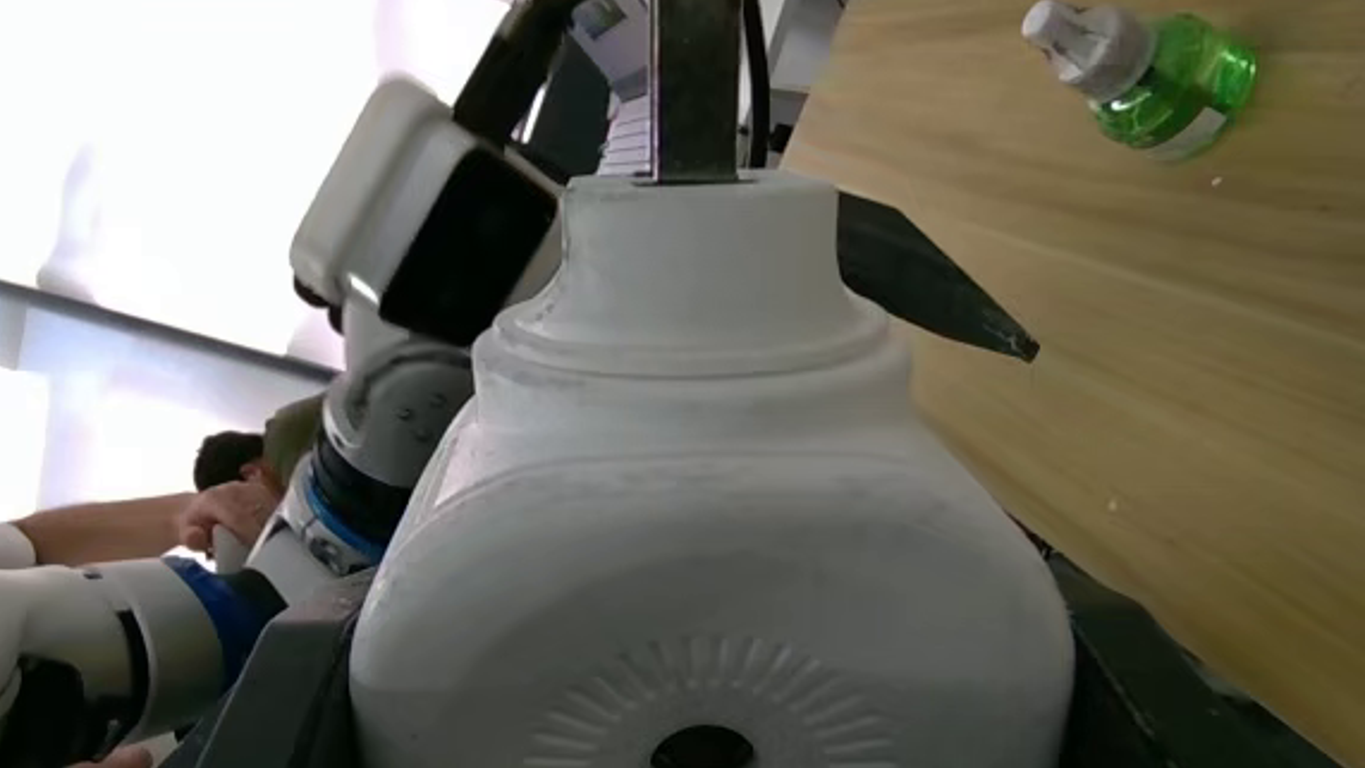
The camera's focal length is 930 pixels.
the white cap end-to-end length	1.5 inches
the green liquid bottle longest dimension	3.1 inches
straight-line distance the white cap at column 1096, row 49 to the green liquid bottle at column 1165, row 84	1.1 inches
